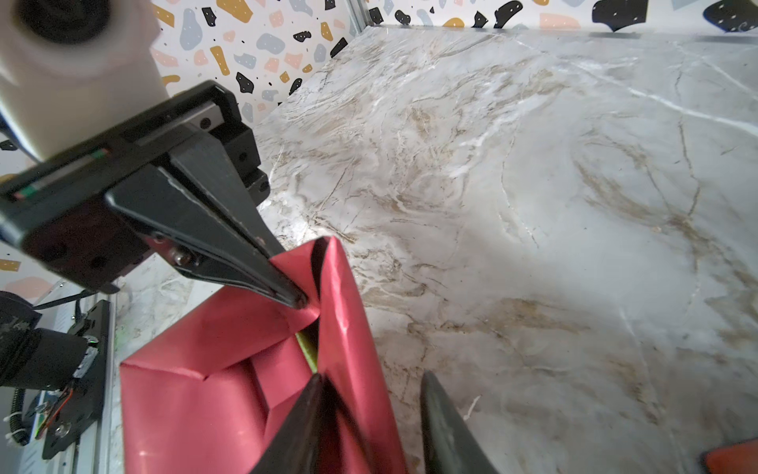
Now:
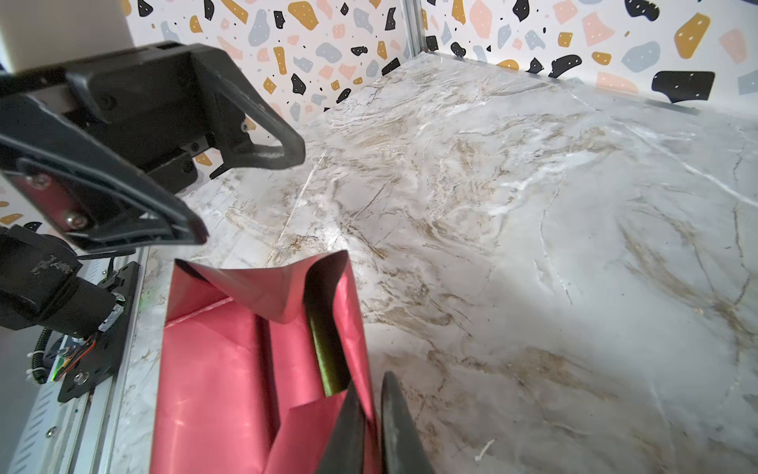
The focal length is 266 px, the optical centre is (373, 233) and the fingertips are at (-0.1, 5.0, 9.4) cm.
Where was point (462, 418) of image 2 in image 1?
[447, 382]
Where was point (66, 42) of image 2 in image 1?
out of view
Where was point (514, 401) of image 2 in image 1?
[494, 354]
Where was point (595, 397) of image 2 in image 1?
[569, 333]
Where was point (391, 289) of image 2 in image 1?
[364, 272]
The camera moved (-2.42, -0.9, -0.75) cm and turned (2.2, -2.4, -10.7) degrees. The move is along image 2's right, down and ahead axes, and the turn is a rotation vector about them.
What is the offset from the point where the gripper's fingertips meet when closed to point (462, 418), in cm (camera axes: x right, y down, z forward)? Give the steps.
Same point in image 1: (447, 382)
Lens distortion: small
Without the rotation = (447, 382) rotated by (-2.2, 2.4, 10.7) degrees = (430, 410)
Parallax in x = 430 − 462 = -32 px
Pixels from centre = 430 − 373 = 57 px
Depth = (focal length × move right − pixels from centre × move ahead) ÷ parallax = (266 × (-2.42) − 57 × (-0.75)) ÷ (-32) = (-643.72 − (-42.75)) ÷ (-32) = -600.97 ÷ (-32) = 18.8 cm
Right of the camera ≈ 6.3 cm
Down from the camera ≈ 12.3 cm
From the fingertips = (right, down, depth) − fingertips = (6.3, 12.3, 18.8) − (-0.1, 5.0, 9.4) = (6.4, 7.3, 9.4) cm
Between the fingers? no
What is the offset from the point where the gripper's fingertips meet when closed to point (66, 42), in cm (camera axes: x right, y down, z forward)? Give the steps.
Same point in image 1: out of view, so can't triangulate
Depth ≈ 12.0 cm
Right of the camera ≈ -13.9 cm
Down from the camera ≈ -8.1 cm
From the fingertips = (right, down, depth) − fingertips = (-13.9, -8.1, 12.0) − (-0.1, 5.0, 9.4) = (-13.8, -13.1, 2.6) cm
Between the fingers? no
